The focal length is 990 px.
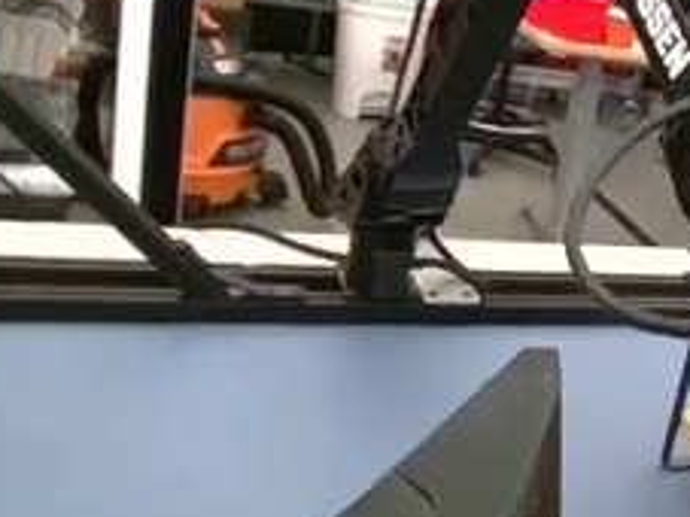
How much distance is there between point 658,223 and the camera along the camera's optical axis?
340.2 centimetres

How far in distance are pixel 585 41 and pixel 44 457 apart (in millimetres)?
2285

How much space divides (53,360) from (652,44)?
463mm

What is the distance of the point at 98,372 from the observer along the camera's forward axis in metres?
0.722

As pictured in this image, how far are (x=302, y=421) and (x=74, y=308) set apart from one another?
0.206 meters

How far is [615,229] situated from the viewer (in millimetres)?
3417

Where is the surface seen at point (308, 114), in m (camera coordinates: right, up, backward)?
(-0.100, 0.454, -3.157)

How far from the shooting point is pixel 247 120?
3162 mm

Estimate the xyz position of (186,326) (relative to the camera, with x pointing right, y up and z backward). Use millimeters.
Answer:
(-115, -51, -792)

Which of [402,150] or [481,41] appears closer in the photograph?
[481,41]

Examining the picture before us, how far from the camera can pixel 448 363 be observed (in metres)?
0.776

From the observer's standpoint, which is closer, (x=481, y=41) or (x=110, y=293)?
(x=481, y=41)

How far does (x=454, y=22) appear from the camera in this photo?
0.670 m

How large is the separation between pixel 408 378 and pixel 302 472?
0.463ft

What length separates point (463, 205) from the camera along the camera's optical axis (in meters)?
3.498

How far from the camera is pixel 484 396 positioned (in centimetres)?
9.0

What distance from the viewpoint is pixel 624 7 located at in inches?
20.18

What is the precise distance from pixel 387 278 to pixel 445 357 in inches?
3.56

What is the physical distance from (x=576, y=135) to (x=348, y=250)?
2385mm

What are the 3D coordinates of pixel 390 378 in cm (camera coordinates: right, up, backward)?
(3.7, -8.9, -74.5)
